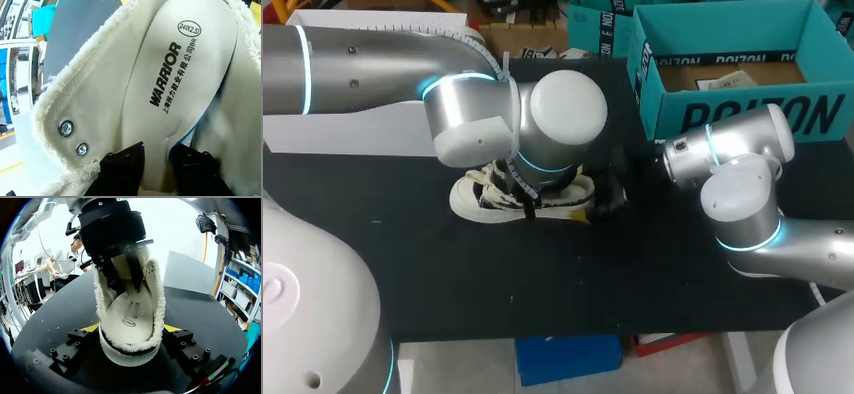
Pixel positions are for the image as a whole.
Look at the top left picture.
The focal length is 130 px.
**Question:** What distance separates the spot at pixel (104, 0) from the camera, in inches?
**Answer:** It's roughly 5.6 in from the lens.

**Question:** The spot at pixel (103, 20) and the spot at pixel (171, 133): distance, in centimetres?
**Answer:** 16.4 cm

